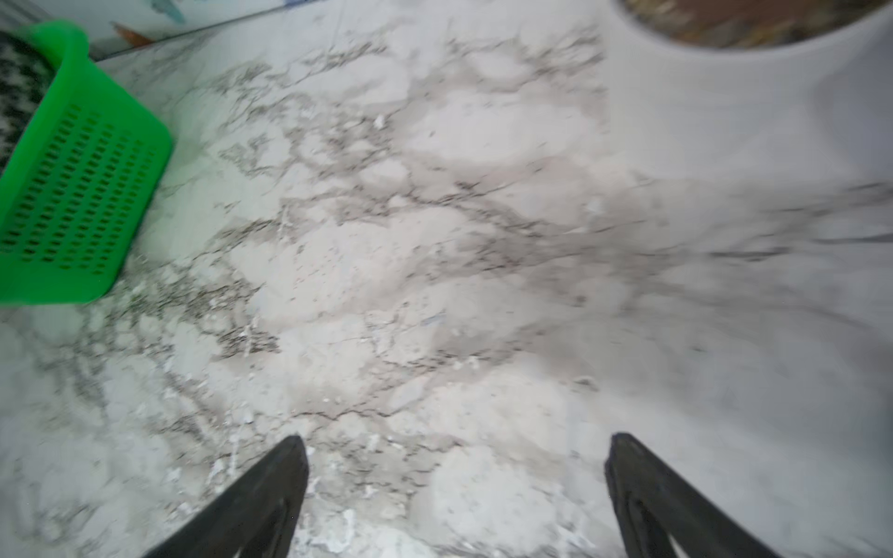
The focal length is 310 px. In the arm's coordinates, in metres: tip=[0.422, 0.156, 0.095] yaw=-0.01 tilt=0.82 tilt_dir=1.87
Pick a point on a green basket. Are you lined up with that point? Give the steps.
Green basket: at (91, 154)
Where the gripper would land if lowered straight down: (497, 422)
Gap right in the image ≈ -0.349 m
Gap up in the image ≈ 0.201 m
Image right, in the arm's axes = (cos(yaw), sin(yaw)) = (cos(-0.01), sin(-0.01)) = (1.000, -0.010)
Image up, in the arm's axes = (-sin(yaw), cos(yaw)) = (0.010, 1.000)
Move = gap right × image right + gap up × image up = -0.349 × (1.000, -0.010) + 0.201 × (0.010, 1.000) = (-0.347, 0.204) m
Goal = tip + move = (0.422, 0.156) + (-0.347, 0.204) = (0.075, 0.360) m
Distance to move = √((-0.347)² + 0.204²) = 0.403 m
Lined up (within 0.02 m)? 0.403 ≥ 0.02, so no
